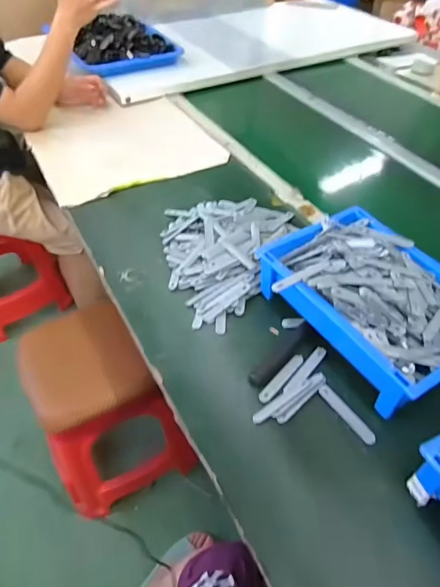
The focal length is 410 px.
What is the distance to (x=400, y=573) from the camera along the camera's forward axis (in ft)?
1.28

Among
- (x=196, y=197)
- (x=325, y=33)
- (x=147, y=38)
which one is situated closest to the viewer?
(x=196, y=197)

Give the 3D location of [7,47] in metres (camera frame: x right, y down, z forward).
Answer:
(-0.652, -0.752, 1.324)

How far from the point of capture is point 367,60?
4.839 ft

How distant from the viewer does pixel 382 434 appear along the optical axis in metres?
0.51

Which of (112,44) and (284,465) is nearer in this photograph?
(284,465)

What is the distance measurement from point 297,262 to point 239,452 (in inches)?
11.88

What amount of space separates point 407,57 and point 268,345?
1353mm

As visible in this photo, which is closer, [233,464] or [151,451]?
[233,464]

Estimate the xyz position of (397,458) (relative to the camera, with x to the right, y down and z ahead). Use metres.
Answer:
(0.217, 0.202, 0.482)

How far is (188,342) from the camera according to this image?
1.997 ft

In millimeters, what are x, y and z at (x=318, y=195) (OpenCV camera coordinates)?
(487, -479, 2042)

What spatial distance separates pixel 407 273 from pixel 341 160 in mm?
1516

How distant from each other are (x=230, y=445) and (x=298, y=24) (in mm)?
1990

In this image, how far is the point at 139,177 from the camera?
92.3 cm

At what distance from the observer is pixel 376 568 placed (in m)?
0.39

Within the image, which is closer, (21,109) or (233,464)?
(233,464)

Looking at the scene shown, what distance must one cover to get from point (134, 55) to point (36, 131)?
37.6cm

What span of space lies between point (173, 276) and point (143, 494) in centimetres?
76.2

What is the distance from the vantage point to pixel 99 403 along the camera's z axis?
2.742ft

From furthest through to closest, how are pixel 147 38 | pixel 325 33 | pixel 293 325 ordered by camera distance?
pixel 325 33, pixel 147 38, pixel 293 325

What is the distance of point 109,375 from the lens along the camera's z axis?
0.89m

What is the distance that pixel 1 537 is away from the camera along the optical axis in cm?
104.9
